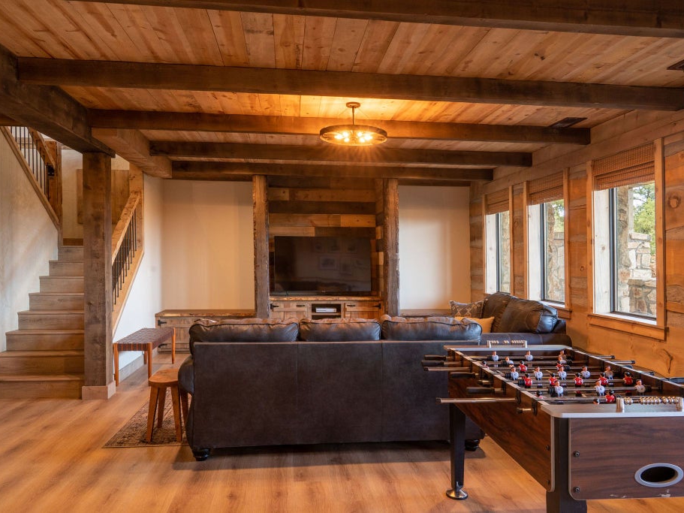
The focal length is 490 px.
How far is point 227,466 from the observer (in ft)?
10.7

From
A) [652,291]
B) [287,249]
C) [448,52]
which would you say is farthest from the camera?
[287,249]

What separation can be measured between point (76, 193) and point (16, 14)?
611cm

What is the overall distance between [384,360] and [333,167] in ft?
13.1

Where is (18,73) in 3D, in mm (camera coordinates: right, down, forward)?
(-2085, -1176, 3168)

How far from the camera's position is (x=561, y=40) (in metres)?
2.88

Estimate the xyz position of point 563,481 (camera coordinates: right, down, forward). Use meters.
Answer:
(0.75, 0.76, 1.62)

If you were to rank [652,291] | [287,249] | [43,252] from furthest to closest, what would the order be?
[287,249], [43,252], [652,291]

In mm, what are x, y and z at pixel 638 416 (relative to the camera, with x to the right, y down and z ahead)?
(1000, 539, 1615)

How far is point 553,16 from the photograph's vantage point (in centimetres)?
229

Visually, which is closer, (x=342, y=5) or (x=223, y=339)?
(x=342, y=5)

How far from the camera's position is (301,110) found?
14.3ft

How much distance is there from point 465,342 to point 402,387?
54 cm

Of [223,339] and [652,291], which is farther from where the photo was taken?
[652,291]

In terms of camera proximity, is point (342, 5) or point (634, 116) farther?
point (634, 116)

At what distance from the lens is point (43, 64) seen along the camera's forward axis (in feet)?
10.5

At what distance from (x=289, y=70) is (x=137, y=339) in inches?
139

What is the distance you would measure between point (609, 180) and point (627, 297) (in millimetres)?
1128

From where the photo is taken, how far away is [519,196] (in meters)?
6.44

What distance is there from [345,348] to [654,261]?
292 centimetres

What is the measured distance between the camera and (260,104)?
13.7 feet

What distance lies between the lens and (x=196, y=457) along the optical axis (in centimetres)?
331

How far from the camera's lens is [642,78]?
138 inches
